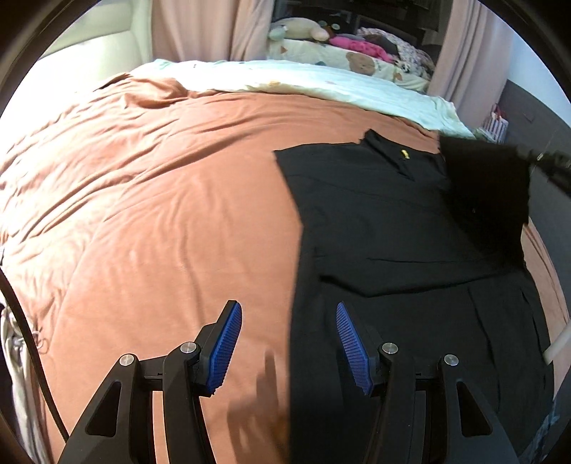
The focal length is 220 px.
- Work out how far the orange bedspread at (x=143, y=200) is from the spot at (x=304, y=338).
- 0.28m
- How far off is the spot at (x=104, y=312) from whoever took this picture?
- 0.16m
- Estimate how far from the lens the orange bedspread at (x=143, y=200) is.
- 0.26m
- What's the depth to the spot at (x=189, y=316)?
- 0.18m
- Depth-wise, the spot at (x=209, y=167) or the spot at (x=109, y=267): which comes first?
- the spot at (x=109, y=267)
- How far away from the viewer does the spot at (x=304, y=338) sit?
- 0.17m
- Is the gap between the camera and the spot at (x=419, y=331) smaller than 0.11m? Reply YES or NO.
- NO
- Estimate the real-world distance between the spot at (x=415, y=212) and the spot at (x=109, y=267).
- 0.43m
